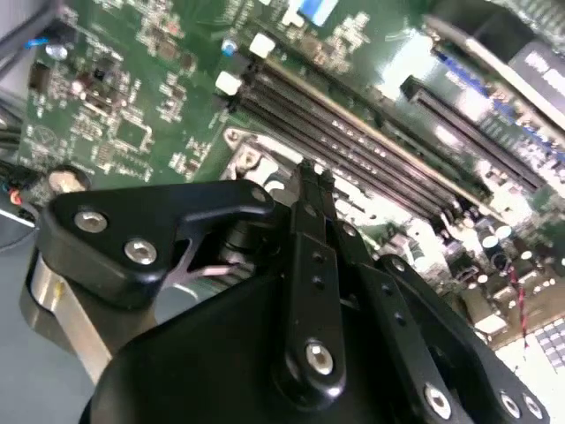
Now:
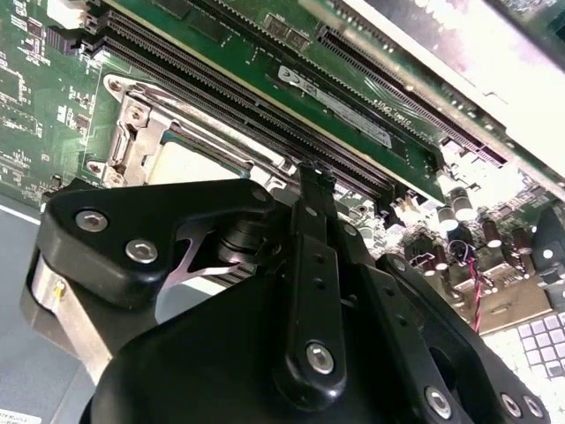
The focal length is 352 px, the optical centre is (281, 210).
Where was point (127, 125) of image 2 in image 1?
[235, 169]
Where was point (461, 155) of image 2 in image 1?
[499, 185]
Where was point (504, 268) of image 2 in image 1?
[535, 277]
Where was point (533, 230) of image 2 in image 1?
[550, 244]
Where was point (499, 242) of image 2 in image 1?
[530, 254]
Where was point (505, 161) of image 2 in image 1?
[536, 187]
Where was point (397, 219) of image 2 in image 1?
[454, 239]
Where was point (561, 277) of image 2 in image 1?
out of view
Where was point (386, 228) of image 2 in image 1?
[446, 245]
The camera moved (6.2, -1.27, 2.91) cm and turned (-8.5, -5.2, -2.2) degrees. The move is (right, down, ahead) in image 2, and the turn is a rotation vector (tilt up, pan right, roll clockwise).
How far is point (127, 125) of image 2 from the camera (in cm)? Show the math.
Match in image 1: (235, 169)
Lens distortion: small
Without the rotation = (235, 169) rotated by (8.5, 5.2, 2.2) degrees = (269, 114)
Shift in x = 269 - 127 = 142 px
Pixels from centre = 269 - 281 = -12 px
Depth = (focal length · move right - pixels from centre · move ahead) / shift = (352 · 6.2 - (-12) · 2.91) / 142 = (2182.4 - (-34.92)) / 142 = 2217.32 / 142 = 15.6 cm
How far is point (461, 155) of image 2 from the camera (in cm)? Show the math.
Match in image 1: (499, 185)
Lens distortion: small
Without the rotation = (499, 185) rotated by (8.5, 5.2, 2.2) degrees = (553, 138)
Shift in x = 553 - 461 = 92 px
Pixels from centre = 553 - 281 = 272 px
Depth = (focal length · move right - pixels from centre · move ahead) / shift = (352 · 6.2 - 272 · 2.91) / 92 = (2182.4 - 791.52) / 92 = 1390.88 / 92 = 15.1 cm
